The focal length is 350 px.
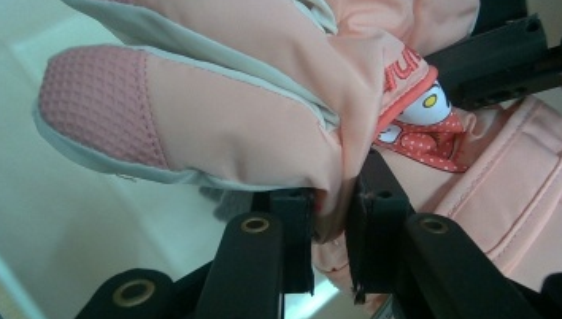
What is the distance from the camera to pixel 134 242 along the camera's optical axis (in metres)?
0.20

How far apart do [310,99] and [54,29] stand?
8.14 inches

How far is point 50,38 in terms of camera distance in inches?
8.27

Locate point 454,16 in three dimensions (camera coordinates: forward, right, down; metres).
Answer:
(0.098, 0.051, -0.042)

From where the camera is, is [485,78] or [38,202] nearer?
[485,78]

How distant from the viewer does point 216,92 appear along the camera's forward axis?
0.223 ft

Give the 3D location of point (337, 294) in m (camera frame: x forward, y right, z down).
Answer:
(0.214, 0.036, 0.085)

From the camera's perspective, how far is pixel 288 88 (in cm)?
7.4

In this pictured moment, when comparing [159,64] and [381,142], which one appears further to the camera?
[381,142]

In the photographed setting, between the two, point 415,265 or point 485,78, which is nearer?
point 415,265

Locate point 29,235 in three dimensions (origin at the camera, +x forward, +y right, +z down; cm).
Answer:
(19.2, -13.8, 4.2)

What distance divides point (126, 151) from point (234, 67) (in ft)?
0.09

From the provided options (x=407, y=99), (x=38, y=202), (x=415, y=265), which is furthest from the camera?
(x=38, y=202)

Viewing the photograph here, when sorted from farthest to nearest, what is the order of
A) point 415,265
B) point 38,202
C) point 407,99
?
point 38,202
point 407,99
point 415,265

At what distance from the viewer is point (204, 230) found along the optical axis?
20.7 centimetres

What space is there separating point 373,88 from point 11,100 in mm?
216

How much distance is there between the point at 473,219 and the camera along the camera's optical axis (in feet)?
0.27

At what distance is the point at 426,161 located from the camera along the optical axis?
90 mm

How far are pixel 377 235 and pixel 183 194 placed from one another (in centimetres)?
15.7

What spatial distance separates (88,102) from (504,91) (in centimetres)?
11.0

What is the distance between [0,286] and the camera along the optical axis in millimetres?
185

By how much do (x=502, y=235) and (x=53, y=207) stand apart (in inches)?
8.46

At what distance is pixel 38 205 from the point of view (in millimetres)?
195
